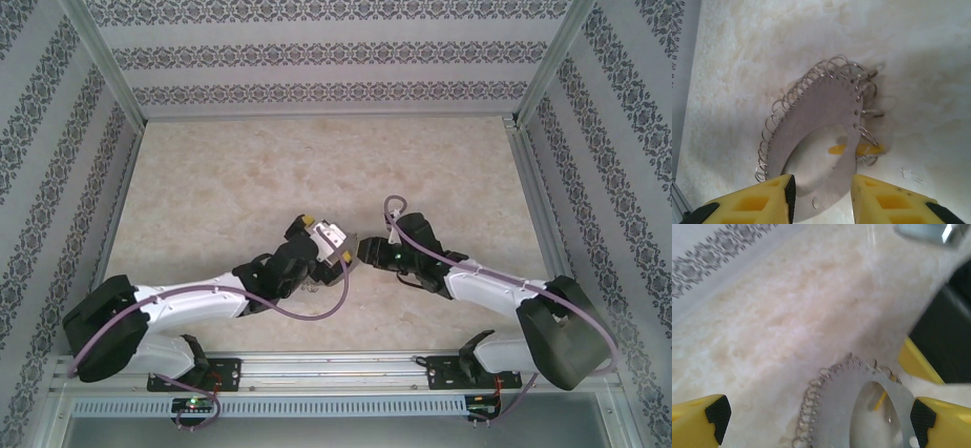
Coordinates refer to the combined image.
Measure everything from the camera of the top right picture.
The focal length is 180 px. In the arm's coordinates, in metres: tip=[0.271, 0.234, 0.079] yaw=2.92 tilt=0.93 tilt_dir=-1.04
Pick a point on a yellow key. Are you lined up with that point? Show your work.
Yellow key: pixel (869, 149)
Spot straight below the gripper: (882, 169)
Error right in the picture ≈ -0.004 m
Error up in the picture ≈ 0.016 m
Picture right, in the arm's axes = (cos(yaw), sin(yaw)) = (cos(2.92), sin(2.92)) = (-0.976, 0.220)
Picture up, in the arm's axes = (-sin(yaw), cos(yaw)) = (-0.220, -0.976)
Move = error right × picture right + error up × picture up = -0.004 × (-0.976, 0.220) + 0.016 × (-0.220, -0.976) = (0.000, -0.016) m
New position = tip + move = (0.271, 0.234) + (0.000, -0.016) = (0.271, 0.218) m
Distance to move = √(0.000² + (-0.016)²) = 0.016 m
Lined up (within 0.02 m)? 0.016 < 0.02, so yes
